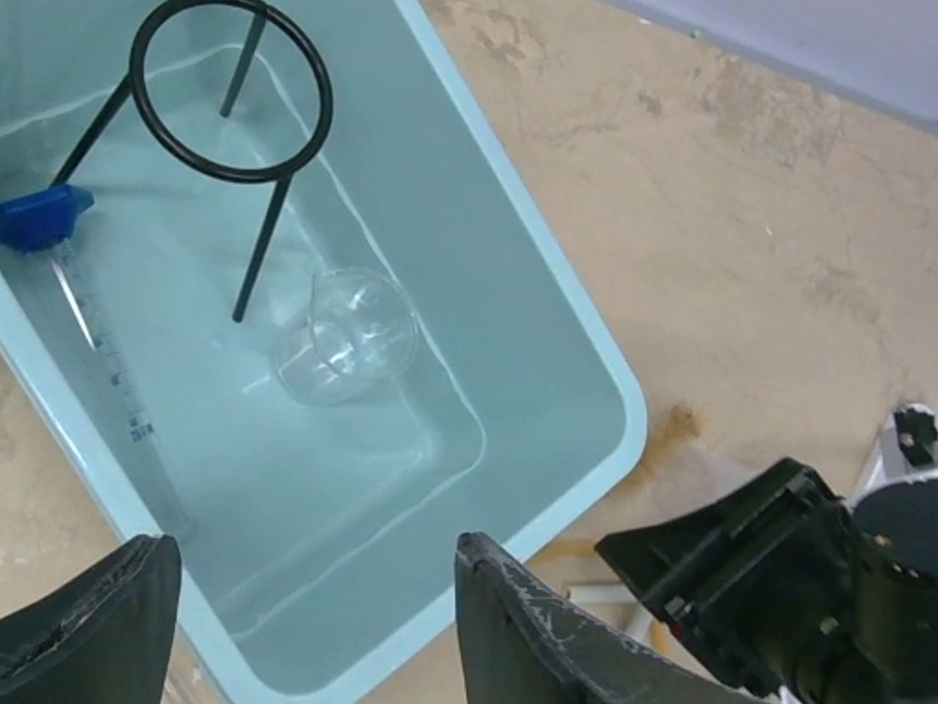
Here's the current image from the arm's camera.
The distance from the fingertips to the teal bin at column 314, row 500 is 28.3 cm.
